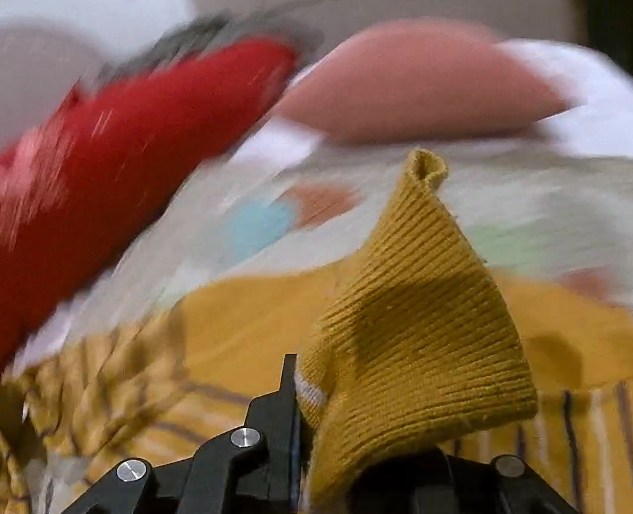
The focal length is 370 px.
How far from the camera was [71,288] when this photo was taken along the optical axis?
1.353ft

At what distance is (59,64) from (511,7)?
80.65 inches

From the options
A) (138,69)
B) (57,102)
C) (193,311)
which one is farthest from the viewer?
(57,102)

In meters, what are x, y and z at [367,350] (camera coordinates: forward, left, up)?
(0.082, -0.012, -0.021)

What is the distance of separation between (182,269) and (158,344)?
0.435 feet

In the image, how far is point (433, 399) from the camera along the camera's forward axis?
0.228ft

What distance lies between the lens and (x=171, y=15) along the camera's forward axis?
1.648 metres

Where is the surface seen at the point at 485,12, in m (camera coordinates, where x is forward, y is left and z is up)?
(1.404, -0.841, 1.226)

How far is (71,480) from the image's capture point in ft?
0.767

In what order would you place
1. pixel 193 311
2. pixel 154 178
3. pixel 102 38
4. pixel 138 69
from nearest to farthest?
1. pixel 193 311
2. pixel 154 178
3. pixel 138 69
4. pixel 102 38

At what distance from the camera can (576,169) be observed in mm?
383

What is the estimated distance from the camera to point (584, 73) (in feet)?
2.150

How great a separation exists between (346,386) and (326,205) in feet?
1.200

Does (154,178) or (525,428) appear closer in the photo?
(525,428)

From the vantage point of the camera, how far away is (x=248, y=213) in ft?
1.544

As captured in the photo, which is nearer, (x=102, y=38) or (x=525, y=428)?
(x=525, y=428)

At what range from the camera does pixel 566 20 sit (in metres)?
1.261

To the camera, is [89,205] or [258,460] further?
[89,205]

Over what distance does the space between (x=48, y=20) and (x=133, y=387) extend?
1605 millimetres

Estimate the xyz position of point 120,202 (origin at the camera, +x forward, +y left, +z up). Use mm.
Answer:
(447, 264, 76)

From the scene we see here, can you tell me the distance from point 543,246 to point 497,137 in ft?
0.659

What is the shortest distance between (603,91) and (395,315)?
2.852 feet

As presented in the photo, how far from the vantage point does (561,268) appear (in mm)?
286
